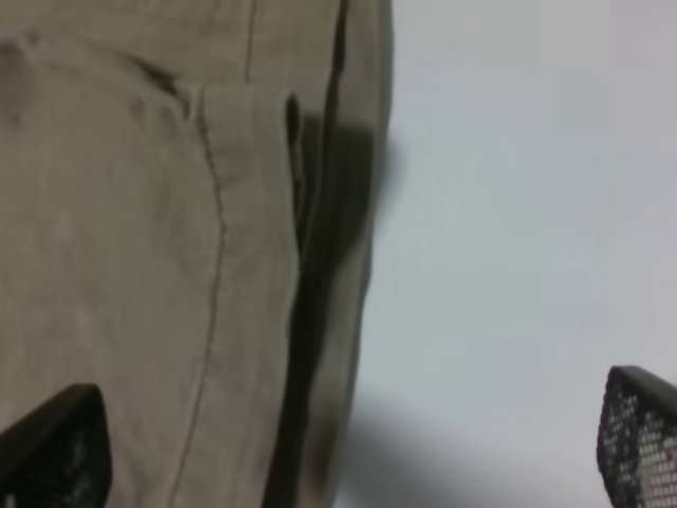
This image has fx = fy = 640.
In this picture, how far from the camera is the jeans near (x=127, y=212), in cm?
Depth: 17.9 cm.
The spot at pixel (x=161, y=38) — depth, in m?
Maybe 0.179 m.
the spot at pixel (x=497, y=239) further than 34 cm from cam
nope
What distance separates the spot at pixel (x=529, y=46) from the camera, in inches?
About 6.2 in from the camera.
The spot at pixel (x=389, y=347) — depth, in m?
Maybe 0.160 m.
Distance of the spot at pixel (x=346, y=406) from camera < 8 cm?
nope
